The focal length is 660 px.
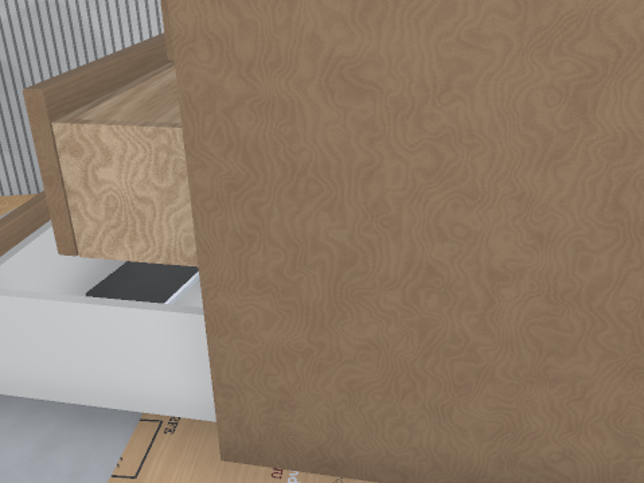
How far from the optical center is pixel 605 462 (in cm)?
35.4

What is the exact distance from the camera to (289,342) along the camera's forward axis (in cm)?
36.1

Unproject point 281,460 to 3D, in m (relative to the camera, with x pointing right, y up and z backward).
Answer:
(-0.024, -0.133, -0.402)

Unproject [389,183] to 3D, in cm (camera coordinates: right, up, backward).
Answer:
(3.2, 2.7, -30.8)

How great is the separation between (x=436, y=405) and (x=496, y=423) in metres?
0.03

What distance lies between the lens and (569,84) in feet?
0.90

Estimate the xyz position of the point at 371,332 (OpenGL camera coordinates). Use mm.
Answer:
(26, -48, -347)

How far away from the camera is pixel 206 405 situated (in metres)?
0.42

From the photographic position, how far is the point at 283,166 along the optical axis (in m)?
0.32

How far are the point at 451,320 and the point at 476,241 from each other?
4.7 cm

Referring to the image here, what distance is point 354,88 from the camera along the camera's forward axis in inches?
11.47

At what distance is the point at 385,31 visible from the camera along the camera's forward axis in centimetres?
27.8

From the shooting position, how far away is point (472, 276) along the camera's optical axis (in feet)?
1.05

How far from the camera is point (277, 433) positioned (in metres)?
0.39
